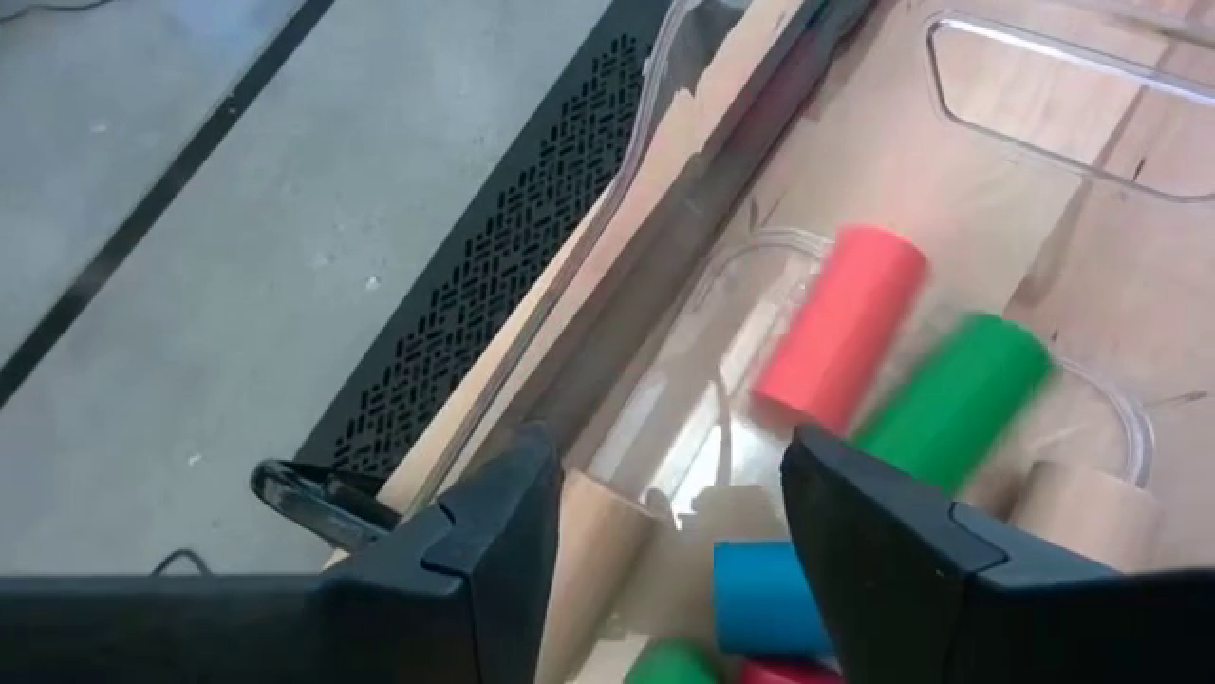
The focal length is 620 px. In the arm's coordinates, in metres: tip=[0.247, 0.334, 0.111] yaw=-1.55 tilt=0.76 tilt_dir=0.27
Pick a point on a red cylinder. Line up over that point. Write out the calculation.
Red cylinder: at (821, 369)
Going straight down, the gripper lands at: (715, 514)
Offset right in the picture: about 0.036 m
Offset up in the picture: about 0.041 m
Picture right, in the arm's axes = (cos(yaw), sin(yaw)) = (cos(-1.55), sin(-1.55)) = (0.021, -1.000)
Picture up, in the arm's axes = (-sin(yaw), cos(yaw)) = (1.000, 0.021)
Move = offset right * picture right + offset up * picture up = 0.036 * (0.021, -1.000) + 0.041 * (1.000, 0.021) = (0.042, -0.035) m
Target = tip + move = (0.247, 0.334) + (0.042, -0.035) = (0.289, 0.299) m
Length of the move = sqrt(0.042^2 + (-0.035)^2) = 0.055 m
Lined up before the move (within 0.02 m)? 0.055 >= 0.02, so no
